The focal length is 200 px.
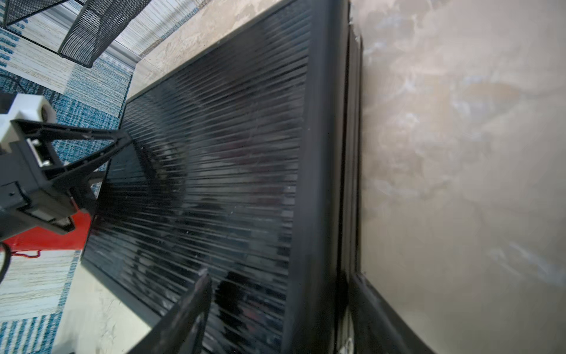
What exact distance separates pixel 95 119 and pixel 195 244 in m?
0.608

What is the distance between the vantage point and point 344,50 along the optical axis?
0.111 m

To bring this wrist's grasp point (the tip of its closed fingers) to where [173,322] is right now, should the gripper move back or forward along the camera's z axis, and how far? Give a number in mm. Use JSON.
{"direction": "back", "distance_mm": 29}

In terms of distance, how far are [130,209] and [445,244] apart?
256 millimetres

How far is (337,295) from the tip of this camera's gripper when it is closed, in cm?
2.6

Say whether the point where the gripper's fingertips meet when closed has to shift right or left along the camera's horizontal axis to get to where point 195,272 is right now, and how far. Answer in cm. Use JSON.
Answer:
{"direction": "left", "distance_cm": 5.2}

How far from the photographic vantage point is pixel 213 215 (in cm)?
12.6

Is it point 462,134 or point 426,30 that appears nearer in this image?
point 462,134

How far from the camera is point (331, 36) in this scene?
10.9cm

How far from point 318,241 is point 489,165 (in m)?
0.100

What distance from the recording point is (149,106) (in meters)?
0.247

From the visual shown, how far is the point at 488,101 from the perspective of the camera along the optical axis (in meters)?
0.110

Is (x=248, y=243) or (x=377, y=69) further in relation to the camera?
(x=377, y=69)

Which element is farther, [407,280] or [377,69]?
[377,69]

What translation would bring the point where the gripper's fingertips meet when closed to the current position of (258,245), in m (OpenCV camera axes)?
(-0.012, -0.018, 0.005)

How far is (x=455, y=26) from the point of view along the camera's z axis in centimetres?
12.8

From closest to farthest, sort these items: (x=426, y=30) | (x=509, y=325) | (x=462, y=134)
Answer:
(x=509, y=325), (x=462, y=134), (x=426, y=30)

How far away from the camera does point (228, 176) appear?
12.7 centimetres

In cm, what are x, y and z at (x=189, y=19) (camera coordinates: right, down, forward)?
(-17.8, -28.7, 39.2)

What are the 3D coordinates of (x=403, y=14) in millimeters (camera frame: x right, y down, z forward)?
(93, -112, 149)

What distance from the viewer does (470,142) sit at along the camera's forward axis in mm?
110

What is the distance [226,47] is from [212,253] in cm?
16.2

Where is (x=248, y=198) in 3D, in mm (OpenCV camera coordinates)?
(-18, 12, 113)

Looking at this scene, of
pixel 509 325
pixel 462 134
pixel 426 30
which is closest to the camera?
pixel 509 325

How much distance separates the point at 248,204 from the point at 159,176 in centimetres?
11.8

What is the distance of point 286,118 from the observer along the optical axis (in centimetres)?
11.1
